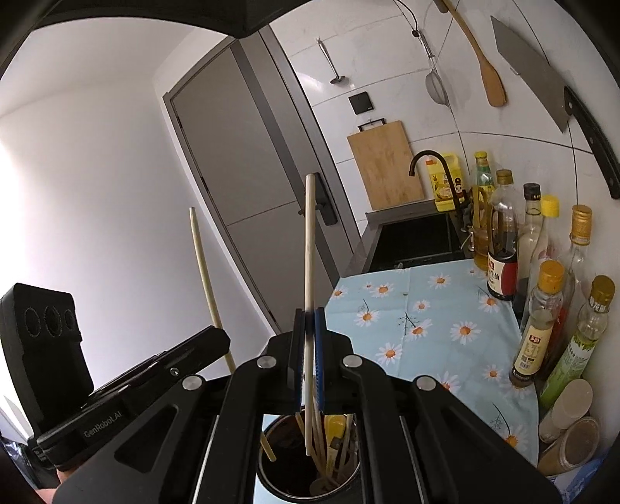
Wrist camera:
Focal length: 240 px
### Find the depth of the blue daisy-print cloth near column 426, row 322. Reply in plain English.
43.4 centimeters from the camera.

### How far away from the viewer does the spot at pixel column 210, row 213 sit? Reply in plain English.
152.9 centimeters from the camera.

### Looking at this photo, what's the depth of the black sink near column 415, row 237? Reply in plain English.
I'd estimate 96.5 centimeters.

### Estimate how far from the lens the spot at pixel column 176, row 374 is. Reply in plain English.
About 10.5 centimeters.

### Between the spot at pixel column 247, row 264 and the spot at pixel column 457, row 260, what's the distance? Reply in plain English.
It's about 137.6 centimeters.

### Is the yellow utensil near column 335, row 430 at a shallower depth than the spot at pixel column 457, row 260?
yes

